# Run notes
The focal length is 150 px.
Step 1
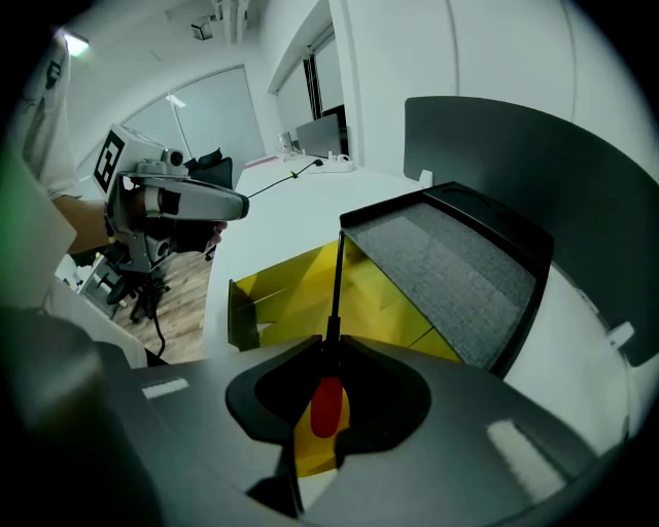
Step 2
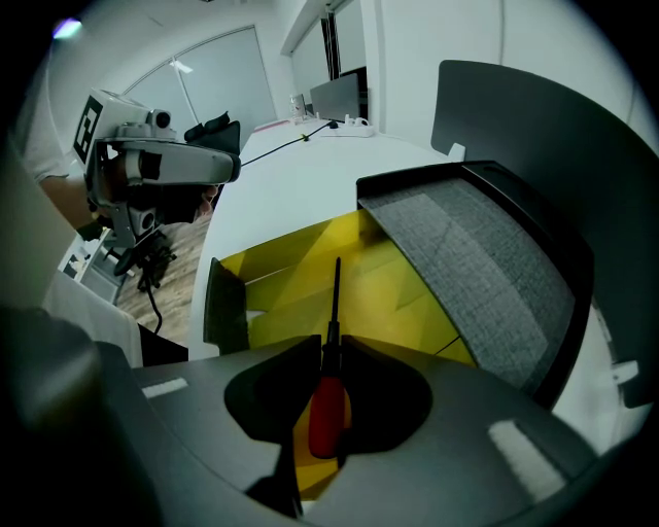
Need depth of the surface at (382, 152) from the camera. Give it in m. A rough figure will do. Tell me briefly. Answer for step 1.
The camera is 0.59 meters from the surface at (382, 152).

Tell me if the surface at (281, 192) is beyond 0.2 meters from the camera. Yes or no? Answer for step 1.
yes

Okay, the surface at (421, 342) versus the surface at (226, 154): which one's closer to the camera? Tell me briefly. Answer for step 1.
The surface at (421, 342) is the nearer one.

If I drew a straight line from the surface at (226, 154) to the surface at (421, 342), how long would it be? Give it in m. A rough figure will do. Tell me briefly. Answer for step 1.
Roughly 3.08 meters.

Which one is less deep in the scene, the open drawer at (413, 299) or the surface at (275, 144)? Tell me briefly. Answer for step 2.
The open drawer at (413, 299) sits closer.

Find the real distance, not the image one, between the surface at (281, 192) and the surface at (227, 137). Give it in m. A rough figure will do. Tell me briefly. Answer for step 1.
Approximately 2.54 meters.

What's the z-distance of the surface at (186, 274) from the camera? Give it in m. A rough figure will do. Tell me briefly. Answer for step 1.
Looks like 1.54 meters.

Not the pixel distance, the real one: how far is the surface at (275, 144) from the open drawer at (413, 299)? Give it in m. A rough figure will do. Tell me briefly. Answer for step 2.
0.79 meters

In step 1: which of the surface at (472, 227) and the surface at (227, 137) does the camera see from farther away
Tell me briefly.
Farther: the surface at (227, 137)

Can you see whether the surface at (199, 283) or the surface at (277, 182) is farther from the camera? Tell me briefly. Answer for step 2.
The surface at (277, 182).

